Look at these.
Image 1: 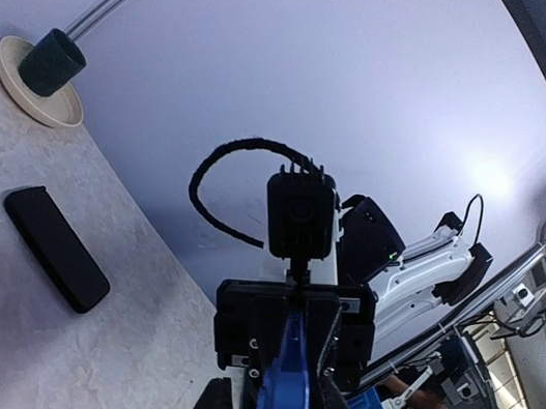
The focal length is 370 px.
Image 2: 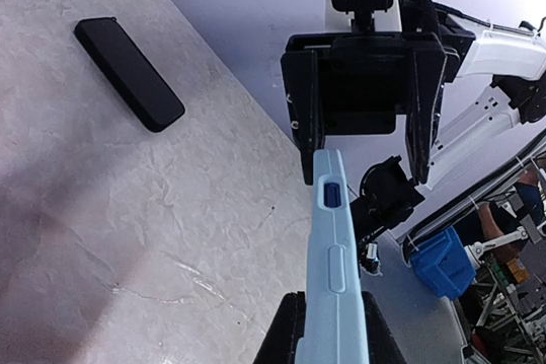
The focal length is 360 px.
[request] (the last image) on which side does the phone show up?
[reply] Left
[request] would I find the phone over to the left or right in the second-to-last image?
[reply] Left
